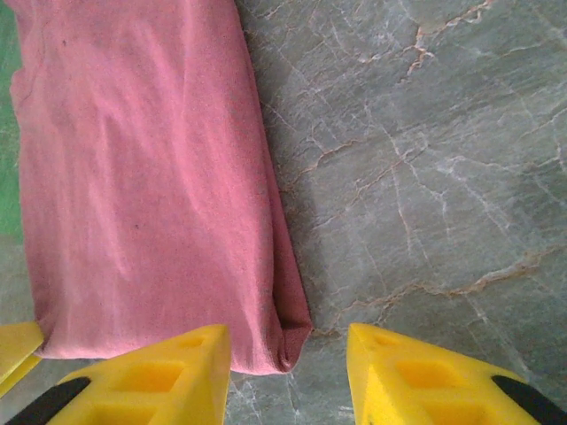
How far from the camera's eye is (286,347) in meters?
0.12

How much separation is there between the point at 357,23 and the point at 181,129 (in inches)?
3.16

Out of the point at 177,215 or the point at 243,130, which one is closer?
the point at 243,130

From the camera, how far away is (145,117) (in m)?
0.17

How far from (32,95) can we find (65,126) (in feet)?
0.19

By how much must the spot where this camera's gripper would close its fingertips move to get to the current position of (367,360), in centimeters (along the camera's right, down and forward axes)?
(1.7, -0.3, -2.0)

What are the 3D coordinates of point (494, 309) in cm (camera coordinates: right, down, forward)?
(5.4, 2.6, 9.0)

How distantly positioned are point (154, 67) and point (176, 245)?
83 millimetres

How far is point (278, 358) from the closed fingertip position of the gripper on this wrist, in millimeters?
28

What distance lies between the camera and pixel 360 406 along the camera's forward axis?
8.1 cm

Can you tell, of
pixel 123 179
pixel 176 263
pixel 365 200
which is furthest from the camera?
pixel 123 179

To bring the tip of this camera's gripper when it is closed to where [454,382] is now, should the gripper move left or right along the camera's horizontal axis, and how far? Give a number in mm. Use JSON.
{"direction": "right", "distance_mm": 32}

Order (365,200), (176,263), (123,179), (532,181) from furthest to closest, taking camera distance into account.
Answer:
1. (123,179)
2. (176,263)
3. (365,200)
4. (532,181)

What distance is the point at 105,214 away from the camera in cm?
18.6

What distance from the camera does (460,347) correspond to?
0.10 meters

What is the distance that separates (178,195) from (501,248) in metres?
0.12

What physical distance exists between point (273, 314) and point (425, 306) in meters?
0.05

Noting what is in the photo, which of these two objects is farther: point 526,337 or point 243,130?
point 243,130

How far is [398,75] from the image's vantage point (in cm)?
10.4

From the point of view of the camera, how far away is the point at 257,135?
127mm

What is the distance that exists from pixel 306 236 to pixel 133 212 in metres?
0.10

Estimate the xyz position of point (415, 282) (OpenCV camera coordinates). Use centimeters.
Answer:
(3.8, 2.1, 10.2)

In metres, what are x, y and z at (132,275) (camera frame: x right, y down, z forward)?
(-0.076, 0.033, 0.170)

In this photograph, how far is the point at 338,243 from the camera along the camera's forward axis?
0.12m

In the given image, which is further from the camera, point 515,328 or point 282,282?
point 282,282

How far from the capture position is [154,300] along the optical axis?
16.1cm

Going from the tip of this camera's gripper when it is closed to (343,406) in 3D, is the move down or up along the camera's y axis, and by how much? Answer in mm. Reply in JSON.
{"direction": "down", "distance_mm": 32}
